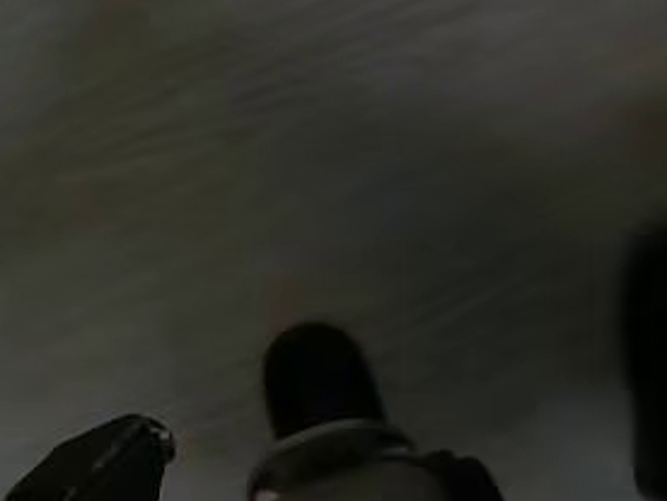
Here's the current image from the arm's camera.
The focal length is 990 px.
Give the 3D distance separating the spot at 441,98 and the spot at 588,473. (in m) 0.249 metres
What distance is there between the spot at 544,78 and the spot at 105,110, in m? 0.261 metres
What distance is the spot at 588,473 from the camera at, in m? 0.604 metres
Where along the depth axis is the spot at 544,78, counting from the camera, in m? 0.603 metres
If you stretched a string from the spot at 619,490 straight to the spot at 51,35, how long would it be, in m? 0.438 metres
Work out how far the spot at 619,490 is from the camera's viewpoint. (in m) 0.604 metres
What's the range from the camera to the spot at 112,240, in m? 0.589 metres
What's the depth to the spot at 441,98, in m? 0.600 metres
